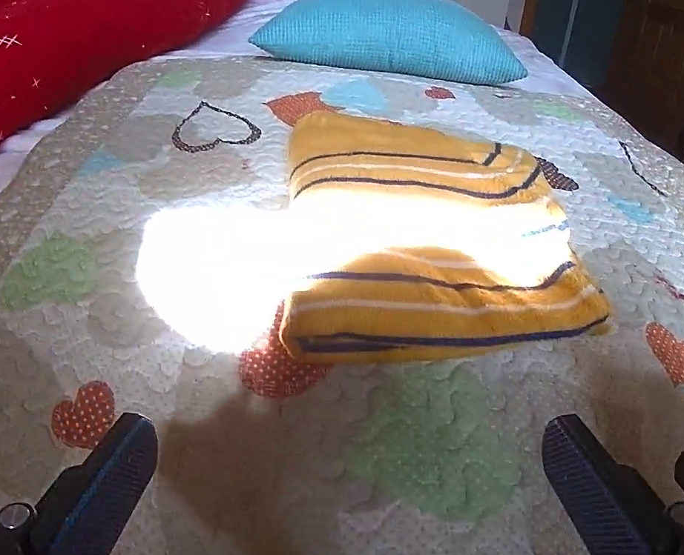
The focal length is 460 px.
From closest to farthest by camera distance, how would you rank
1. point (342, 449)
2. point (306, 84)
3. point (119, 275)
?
point (342, 449), point (119, 275), point (306, 84)

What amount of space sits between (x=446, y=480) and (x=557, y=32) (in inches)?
133.52

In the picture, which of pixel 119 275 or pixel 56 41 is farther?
pixel 56 41

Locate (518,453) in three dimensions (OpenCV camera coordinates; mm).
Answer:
(93, 93, 216)

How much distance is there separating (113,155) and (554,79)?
2.816 ft

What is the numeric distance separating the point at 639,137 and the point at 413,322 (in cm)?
58.7

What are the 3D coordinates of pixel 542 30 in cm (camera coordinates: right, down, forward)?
(139.6, -173.7, 263.8)

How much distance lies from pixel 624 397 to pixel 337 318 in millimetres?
190

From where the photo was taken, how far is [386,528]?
0.604 feet

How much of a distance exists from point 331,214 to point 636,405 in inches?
9.17

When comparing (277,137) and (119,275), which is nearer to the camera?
(119,275)

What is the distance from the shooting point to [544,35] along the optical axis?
266.5cm

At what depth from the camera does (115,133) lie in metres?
0.47

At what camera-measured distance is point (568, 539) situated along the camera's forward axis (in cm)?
17.9

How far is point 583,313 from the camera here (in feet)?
0.81

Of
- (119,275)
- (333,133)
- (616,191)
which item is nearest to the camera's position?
(119,275)

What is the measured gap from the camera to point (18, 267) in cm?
29.7

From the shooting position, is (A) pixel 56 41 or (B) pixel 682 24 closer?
(A) pixel 56 41

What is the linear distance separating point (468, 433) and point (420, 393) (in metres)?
0.04

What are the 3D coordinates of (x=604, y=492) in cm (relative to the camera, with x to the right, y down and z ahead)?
(5.2, 4.3, 7.3)

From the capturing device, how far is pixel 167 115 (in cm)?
51.6

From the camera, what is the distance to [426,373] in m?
0.26

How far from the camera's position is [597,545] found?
7.1cm
